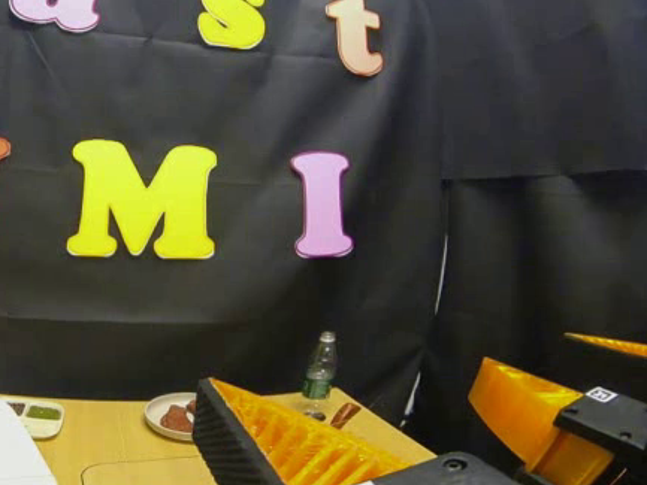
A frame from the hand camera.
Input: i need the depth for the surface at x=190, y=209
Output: 1.030 metres
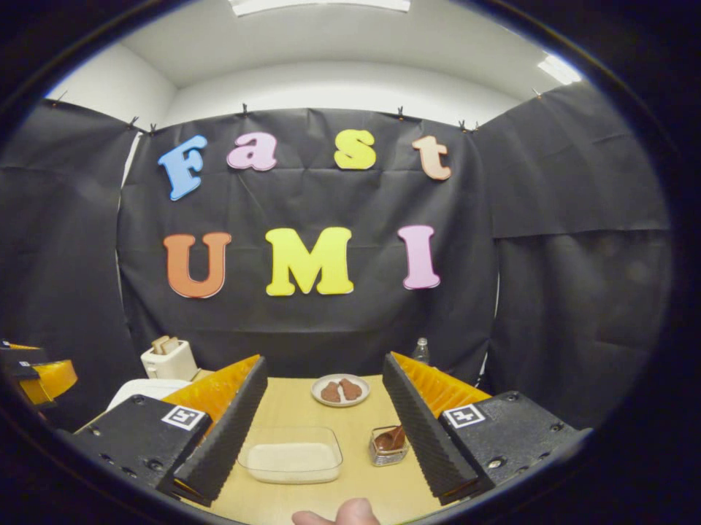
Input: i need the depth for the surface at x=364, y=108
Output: 1.122 metres
